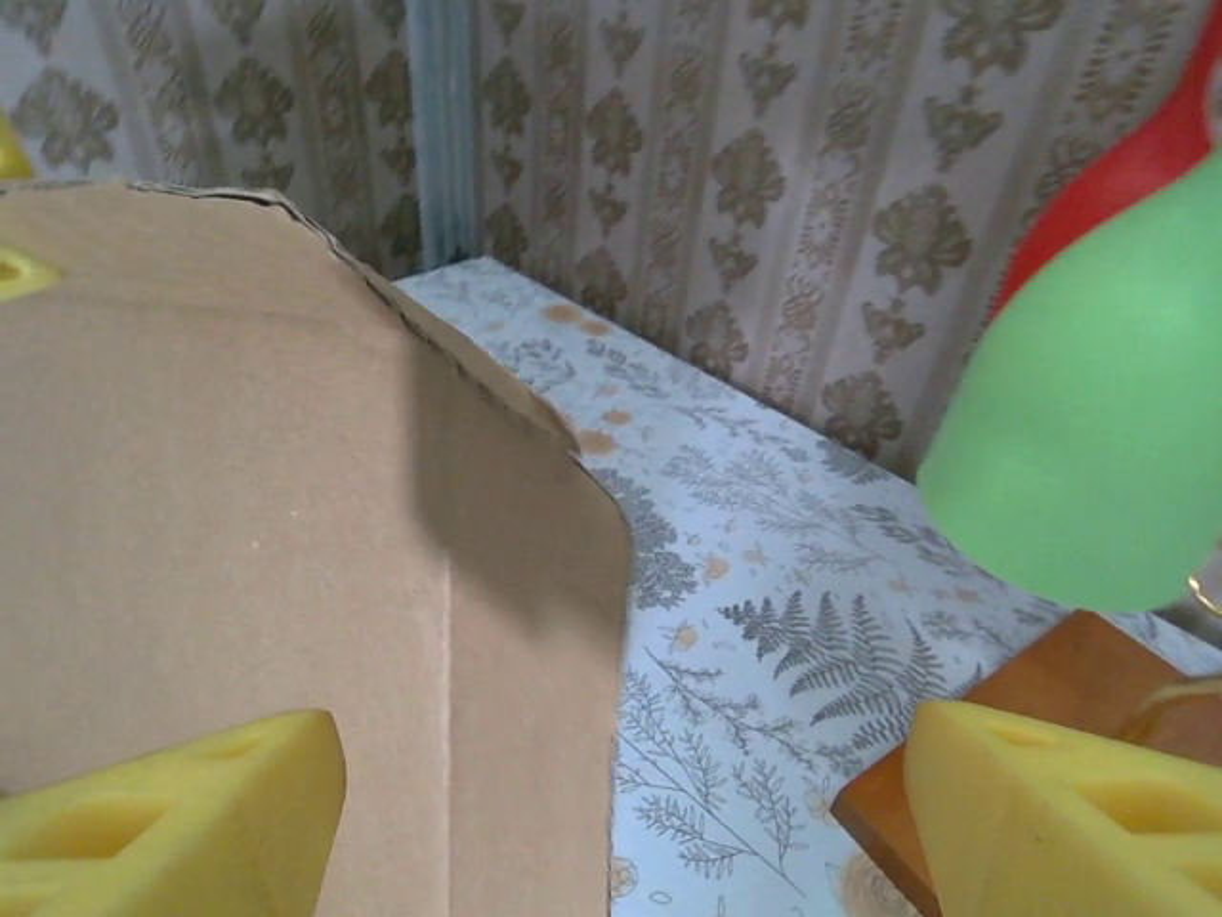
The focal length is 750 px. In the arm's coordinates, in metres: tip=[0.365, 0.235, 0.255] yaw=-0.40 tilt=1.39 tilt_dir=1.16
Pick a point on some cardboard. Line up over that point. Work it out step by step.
Cardboard: at (281, 497)
Spot straight below the gripper: below the picture
Offset right in the picture: about -0.076 m
Offset up in the picture: about 0.083 m
Picture right, in the arm's axes = (cos(yaw), sin(yaw)) = (cos(-0.40), sin(-0.40)) = (0.921, -0.389)
Picture up, in the arm's axes = (-sin(yaw), cos(yaw)) = (0.389, 0.921)
Move = offset right * picture right + offset up * picture up = -0.076 * (0.921, -0.389) + 0.083 * (0.389, 0.921) = (-0.038, 0.106) m
Target = tip + move = (0.365, 0.235) + (-0.038, 0.106) = (0.327, 0.341) m
Distance to move = sqrt((-0.038)^2 + 0.106^2) = 0.113 m
Lined up before moving (within 0.02 m)? 0.113 >= 0.02, so no
